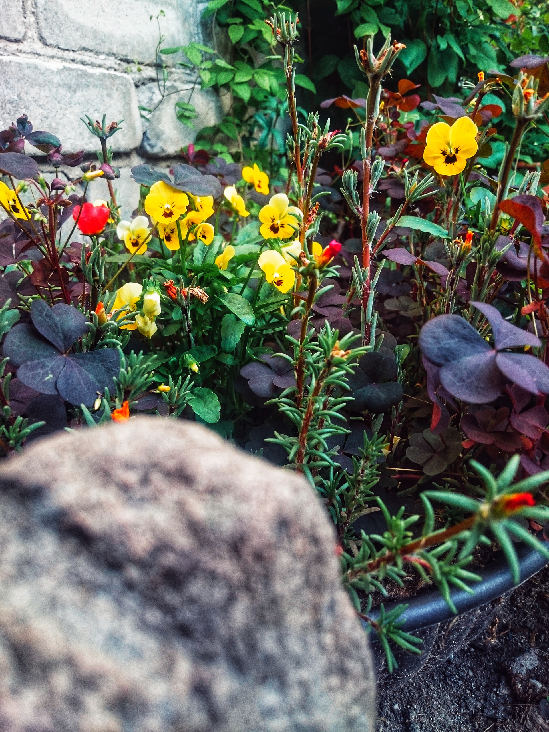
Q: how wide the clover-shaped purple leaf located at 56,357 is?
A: Roughly 0.052 meters
